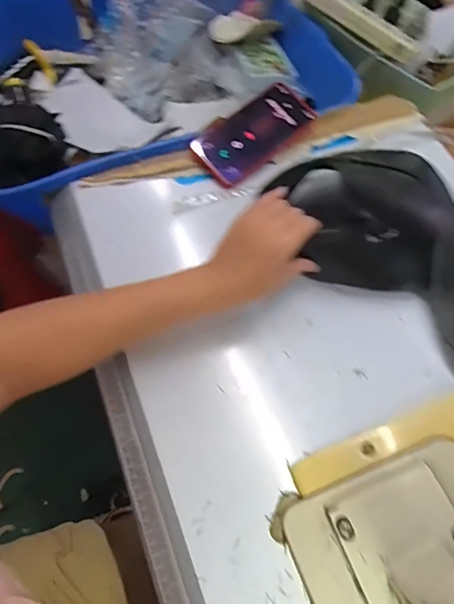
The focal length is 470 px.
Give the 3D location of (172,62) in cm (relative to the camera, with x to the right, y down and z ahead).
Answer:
(-10.0, -44.1, 85.8)

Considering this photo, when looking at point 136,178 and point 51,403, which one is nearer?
point 136,178

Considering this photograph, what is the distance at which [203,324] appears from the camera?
46.9 centimetres

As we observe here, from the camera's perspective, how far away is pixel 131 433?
1.475ft

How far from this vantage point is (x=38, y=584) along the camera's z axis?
48.0 cm

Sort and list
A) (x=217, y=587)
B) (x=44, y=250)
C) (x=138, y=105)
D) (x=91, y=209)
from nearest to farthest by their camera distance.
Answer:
1. (x=217, y=587)
2. (x=91, y=209)
3. (x=138, y=105)
4. (x=44, y=250)

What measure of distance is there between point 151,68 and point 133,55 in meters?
0.04

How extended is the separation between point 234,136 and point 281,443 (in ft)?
1.27

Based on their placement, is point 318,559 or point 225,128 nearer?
point 318,559

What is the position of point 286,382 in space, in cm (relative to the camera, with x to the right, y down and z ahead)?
(6.1, 8.3, 48.1)

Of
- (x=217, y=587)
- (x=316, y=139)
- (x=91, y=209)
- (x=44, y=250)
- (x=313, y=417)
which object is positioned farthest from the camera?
(x=44, y=250)

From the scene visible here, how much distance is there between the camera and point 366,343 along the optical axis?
49.7 centimetres

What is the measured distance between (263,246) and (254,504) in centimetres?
23.7

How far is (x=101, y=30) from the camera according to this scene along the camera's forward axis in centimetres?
86.0

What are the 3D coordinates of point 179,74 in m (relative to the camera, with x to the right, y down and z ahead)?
(-0.087, -0.421, 0.862)

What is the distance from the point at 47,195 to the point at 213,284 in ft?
0.94

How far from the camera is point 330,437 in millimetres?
456

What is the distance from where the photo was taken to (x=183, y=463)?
16.92 inches

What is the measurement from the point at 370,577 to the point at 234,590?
0.11 meters

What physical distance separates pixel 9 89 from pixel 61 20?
0.19 meters

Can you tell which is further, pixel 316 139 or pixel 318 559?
pixel 316 139

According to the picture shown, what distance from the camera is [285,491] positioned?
1.386 feet

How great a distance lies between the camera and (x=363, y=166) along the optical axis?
544 millimetres
